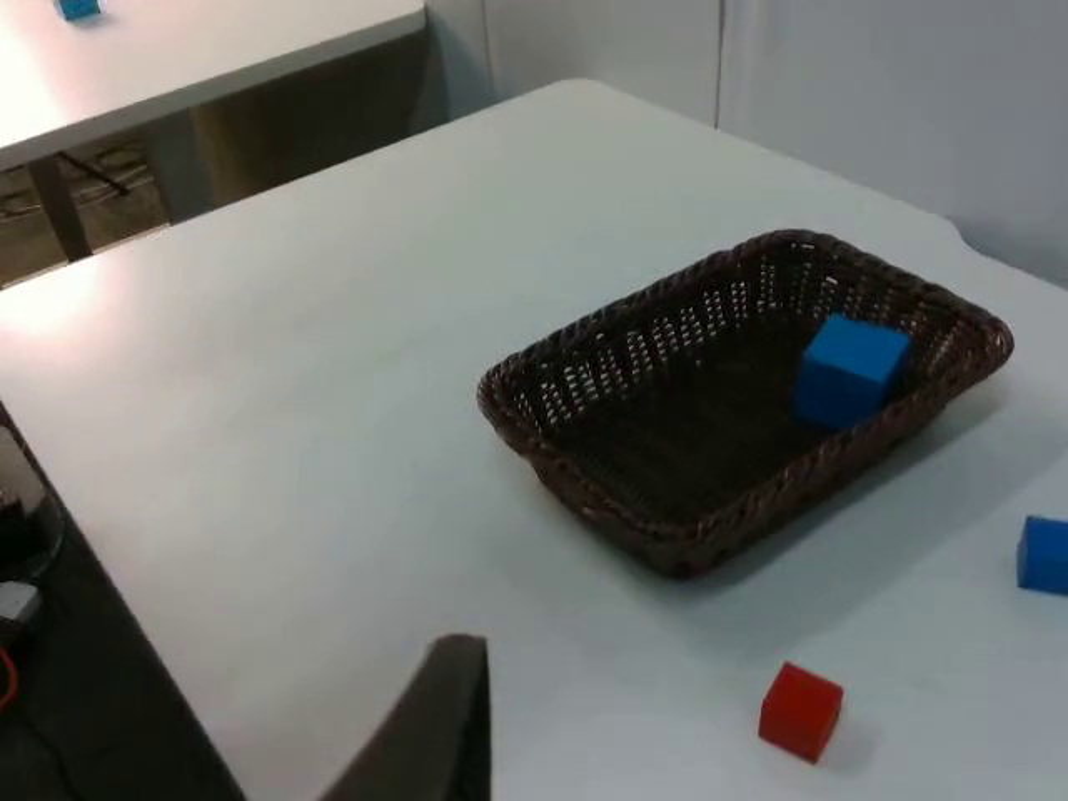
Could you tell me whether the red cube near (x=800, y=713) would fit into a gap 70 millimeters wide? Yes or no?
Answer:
Yes
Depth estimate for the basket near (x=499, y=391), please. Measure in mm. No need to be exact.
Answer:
About 609 millimeters
